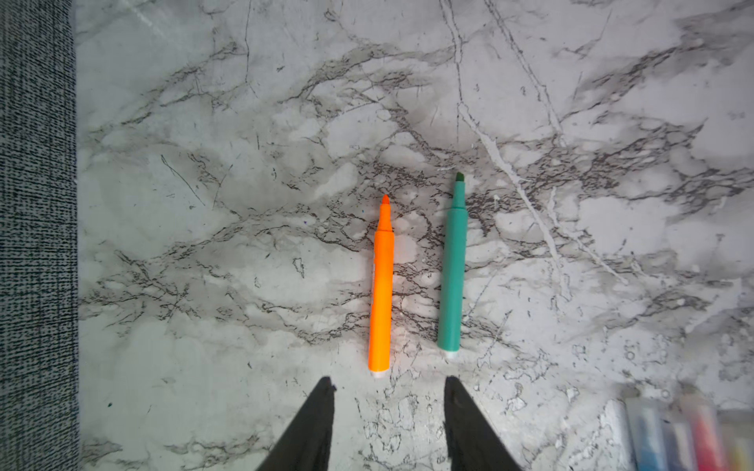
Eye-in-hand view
1. How far left/right must the TCP travel to sit in line with the green pen near (454, 260) (centimeters)? Use signs: + is right.
4.8
2. How far left/right must the TCP travel to sit in line with the orange pen near (381, 318) (centimeters)? Count right as positive.
-0.3
3. How far left/right must the TCP travel to sit in line with the marble near (260, 113) (centimeters)? Positive means right.
-10.6
4. in gripper frame, up/down to the marble near (260, 113) (centimeters)? Positive means up.
7.7
5. Along the tool's pointing axis, how far past the tip is the marble near (260, 113) (centimeters)?
18.1
